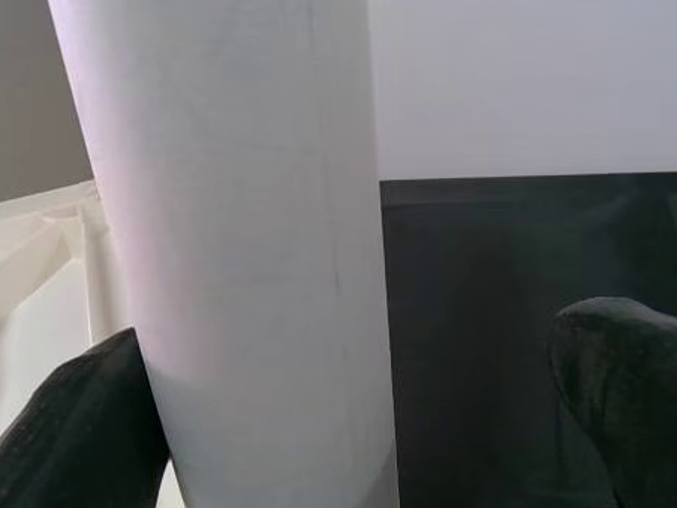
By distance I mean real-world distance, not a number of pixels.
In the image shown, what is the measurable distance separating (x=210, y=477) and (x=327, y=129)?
0.157ft

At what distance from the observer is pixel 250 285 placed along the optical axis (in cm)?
6.8

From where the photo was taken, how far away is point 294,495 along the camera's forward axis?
80 millimetres

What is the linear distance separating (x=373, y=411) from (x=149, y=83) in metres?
0.051

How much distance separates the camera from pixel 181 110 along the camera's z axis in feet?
0.202

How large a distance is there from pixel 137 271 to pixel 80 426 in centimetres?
1.8

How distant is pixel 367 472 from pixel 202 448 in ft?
0.080

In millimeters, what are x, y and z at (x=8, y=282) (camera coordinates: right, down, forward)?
(-194, 17, 352)

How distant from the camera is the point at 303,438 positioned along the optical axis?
7.7 cm

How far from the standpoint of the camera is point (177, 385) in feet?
0.244

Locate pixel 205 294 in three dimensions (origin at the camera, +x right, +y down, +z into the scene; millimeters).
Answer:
(-15, 5, 68)

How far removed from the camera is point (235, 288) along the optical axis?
68mm

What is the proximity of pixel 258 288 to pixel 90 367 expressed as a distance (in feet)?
0.077

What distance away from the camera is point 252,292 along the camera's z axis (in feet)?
0.225

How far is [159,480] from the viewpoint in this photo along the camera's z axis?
3.19 inches

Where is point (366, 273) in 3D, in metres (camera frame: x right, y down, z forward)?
(0.004, 0.002, 0.077)

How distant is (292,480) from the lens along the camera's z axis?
79 mm

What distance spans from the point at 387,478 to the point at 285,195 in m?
0.049
